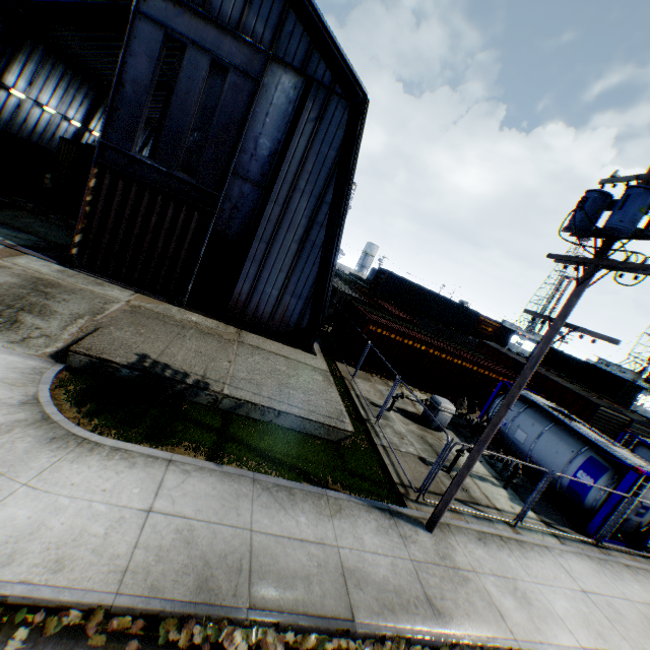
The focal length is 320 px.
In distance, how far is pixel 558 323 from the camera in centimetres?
709

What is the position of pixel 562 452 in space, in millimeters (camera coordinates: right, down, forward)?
(9828, 5282, 13469)

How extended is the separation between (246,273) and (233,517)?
34.0 feet

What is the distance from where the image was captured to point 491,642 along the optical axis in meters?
6.18

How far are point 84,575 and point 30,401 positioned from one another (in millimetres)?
4128

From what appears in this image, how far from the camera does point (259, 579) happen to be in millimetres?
5449

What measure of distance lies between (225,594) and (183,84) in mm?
15233

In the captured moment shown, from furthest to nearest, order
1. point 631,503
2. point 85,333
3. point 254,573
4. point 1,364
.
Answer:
point 631,503
point 85,333
point 1,364
point 254,573

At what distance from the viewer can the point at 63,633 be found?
13.3ft

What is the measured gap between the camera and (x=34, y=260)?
12289 mm

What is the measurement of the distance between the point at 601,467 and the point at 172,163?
2004cm

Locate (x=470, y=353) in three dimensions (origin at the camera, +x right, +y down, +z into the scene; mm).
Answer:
(10055, 1997, 22422)

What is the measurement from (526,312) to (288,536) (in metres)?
7.54

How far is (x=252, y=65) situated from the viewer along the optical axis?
12164mm

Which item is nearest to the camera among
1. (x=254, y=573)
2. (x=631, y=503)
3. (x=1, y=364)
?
(x=254, y=573)

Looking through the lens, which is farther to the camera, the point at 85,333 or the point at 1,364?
the point at 85,333

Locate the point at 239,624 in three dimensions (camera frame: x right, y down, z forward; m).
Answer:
(-1.29, 4.48, 4.87)

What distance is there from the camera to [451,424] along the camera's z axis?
16672 millimetres

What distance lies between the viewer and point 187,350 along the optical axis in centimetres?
1078

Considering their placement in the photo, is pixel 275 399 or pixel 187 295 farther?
pixel 187 295

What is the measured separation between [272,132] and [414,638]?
1558 cm

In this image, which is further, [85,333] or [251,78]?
[251,78]

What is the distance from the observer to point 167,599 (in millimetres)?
4645
